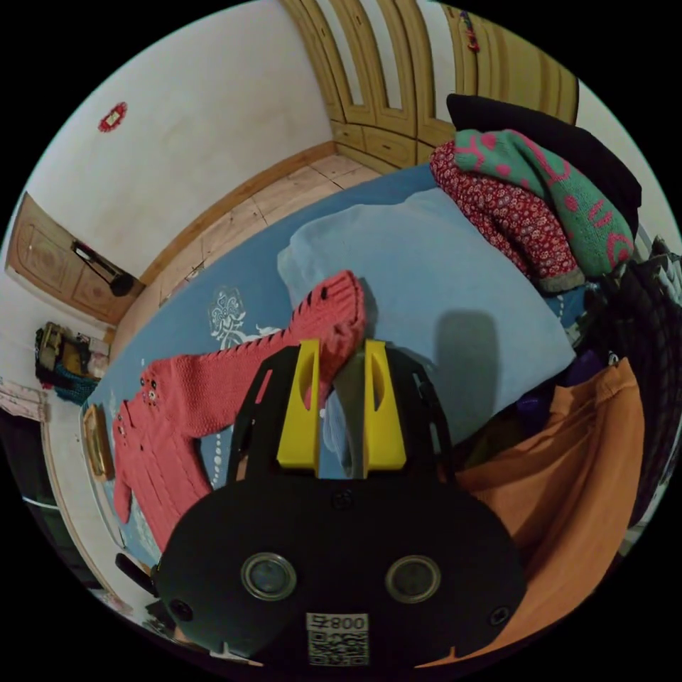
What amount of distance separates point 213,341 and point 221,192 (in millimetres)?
3263

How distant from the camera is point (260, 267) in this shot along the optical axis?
713 mm

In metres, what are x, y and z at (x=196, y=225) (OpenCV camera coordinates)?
(-2.480, -2.040, 2.384)

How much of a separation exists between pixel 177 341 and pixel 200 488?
0.630m

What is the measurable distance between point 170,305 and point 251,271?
0.541 meters

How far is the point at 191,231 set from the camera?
2404 mm

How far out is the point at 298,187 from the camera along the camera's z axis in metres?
2.288

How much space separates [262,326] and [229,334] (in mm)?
147

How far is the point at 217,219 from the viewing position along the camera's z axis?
2510mm

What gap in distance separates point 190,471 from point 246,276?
79.6 cm

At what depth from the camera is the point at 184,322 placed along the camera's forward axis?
2.407 feet

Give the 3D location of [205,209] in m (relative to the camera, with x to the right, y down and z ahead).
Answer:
(-2.286, -2.271, 2.299)

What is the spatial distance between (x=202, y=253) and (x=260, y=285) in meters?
2.709

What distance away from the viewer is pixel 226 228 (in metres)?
2.364

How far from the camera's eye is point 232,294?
0.707 metres

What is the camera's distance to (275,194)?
92.57 inches

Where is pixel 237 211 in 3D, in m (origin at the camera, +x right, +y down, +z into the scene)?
(-1.708, -2.165, 2.444)

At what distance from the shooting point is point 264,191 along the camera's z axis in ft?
8.056
